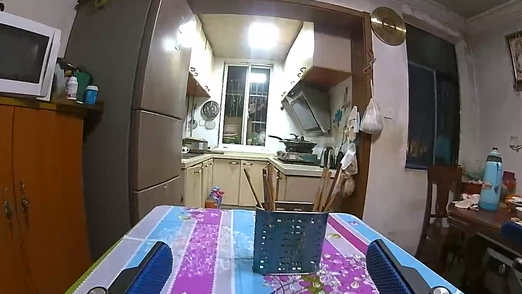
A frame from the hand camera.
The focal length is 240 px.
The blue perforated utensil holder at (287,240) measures 5.5 inches across.
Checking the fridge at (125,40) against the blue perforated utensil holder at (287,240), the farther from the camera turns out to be the fridge.
